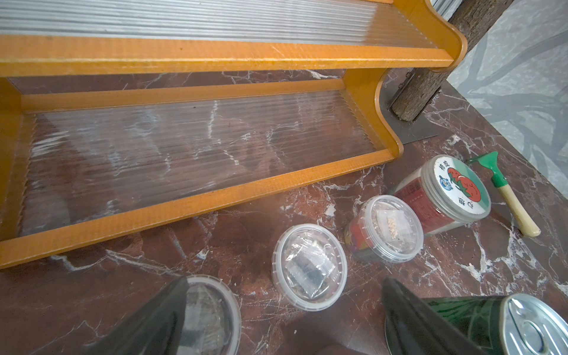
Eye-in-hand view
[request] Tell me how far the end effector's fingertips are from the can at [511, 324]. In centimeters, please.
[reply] Approximately 17.3 centimeters.
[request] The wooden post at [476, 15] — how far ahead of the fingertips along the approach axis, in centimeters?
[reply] 28.7 centimeters in the pointing direction.
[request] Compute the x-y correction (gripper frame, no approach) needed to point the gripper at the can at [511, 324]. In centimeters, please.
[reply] Go 16.0 centimeters right and 6.1 centimeters down.
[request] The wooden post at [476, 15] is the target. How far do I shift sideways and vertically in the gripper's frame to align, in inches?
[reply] Shift 10.9 inches right and 6.0 inches up.
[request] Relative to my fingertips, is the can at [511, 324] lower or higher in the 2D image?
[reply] In the 2D image, the can at [511, 324] appears lower than the fingertips.
